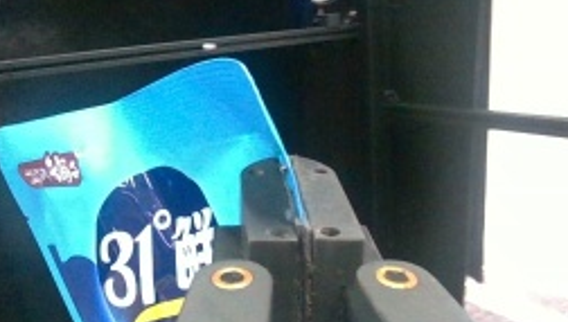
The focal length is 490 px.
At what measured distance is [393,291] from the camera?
70 millimetres

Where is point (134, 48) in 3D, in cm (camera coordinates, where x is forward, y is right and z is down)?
(106.9, -33.3, -25.1)

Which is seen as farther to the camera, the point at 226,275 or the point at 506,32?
the point at 506,32

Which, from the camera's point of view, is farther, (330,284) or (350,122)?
(350,122)

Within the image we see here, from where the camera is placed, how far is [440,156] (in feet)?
4.477

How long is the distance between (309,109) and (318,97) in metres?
0.042

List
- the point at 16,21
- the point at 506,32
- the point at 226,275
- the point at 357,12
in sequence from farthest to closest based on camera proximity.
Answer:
the point at 506,32
the point at 357,12
the point at 16,21
the point at 226,275

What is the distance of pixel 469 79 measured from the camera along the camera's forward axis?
127.2 cm

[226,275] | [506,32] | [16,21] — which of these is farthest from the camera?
[506,32]

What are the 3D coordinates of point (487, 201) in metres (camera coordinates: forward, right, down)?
(1.846, 0.738, 0.149)

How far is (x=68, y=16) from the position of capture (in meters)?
1.056

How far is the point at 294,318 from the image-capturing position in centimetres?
8.3

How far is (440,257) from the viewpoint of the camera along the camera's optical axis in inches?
57.17

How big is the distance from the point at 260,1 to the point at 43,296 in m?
0.933

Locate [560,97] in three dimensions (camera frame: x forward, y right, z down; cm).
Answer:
(161.1, 86.1, -19.7)

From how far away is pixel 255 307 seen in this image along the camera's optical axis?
65mm

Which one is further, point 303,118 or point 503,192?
point 503,192

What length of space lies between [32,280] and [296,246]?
1.203m

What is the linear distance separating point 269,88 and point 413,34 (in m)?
0.415

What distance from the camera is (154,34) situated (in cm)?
117.7

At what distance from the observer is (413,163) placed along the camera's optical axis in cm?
143.6

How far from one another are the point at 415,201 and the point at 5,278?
1.102 metres

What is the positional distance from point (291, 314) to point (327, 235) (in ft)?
0.048
